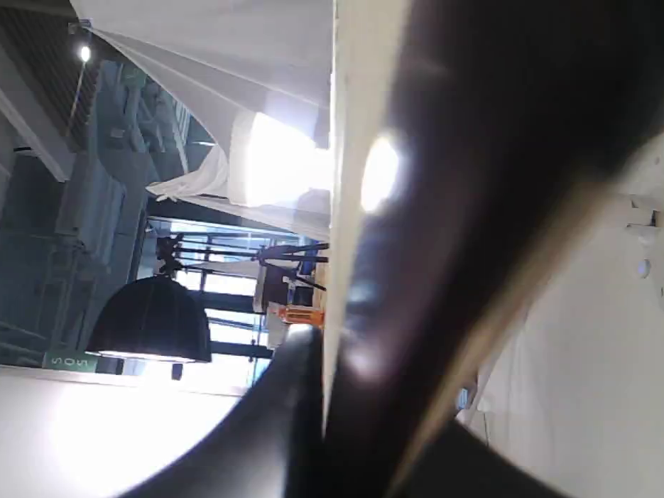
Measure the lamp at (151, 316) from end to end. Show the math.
Actual size ≈ 70.1 cm
Endpoints: (101, 313), (207, 321)
Size in pixels = √((207 - 101)² + (321 - 313)²) = 106 px
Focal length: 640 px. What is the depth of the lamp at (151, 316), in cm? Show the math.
Distance from the camera = focal length × actual size / size in pixels = 640 × 70.1 / 106 = 423.2 cm
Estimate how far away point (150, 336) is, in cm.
416.3
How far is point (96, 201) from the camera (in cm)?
580.9
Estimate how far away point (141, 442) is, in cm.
447.0
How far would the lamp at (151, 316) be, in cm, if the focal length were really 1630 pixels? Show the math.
Distance from the camera = focal length × actual size / size in pixels = 1630 × 70.1 / 106 = 1078.0 cm
